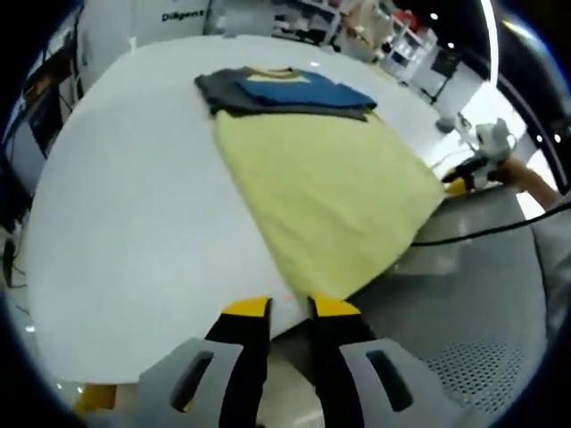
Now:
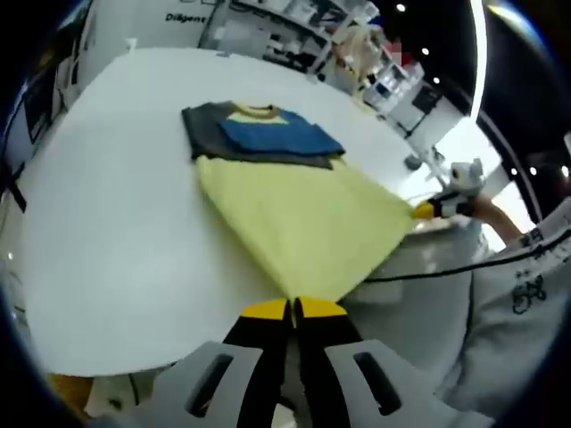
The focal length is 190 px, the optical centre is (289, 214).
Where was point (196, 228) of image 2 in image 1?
[218, 183]
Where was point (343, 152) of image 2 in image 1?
[374, 105]
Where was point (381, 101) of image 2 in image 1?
[400, 70]
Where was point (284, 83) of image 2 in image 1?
[299, 53]
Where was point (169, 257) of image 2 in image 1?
[183, 219]
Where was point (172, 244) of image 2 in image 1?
[188, 204]
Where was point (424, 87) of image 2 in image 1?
[440, 52]
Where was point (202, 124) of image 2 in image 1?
[220, 85]
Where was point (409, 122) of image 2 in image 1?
[432, 88]
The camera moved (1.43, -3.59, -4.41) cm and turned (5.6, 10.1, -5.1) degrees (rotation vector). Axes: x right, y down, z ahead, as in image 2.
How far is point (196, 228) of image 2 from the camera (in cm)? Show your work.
Same point in image 1: (218, 183)
Lens distortion: too large to triangulate
Depth by eye ~ 19.7 cm
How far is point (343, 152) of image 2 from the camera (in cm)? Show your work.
Same point in image 1: (374, 105)
Lens distortion: too large to triangulate
Depth by eye ~ 45.0 cm
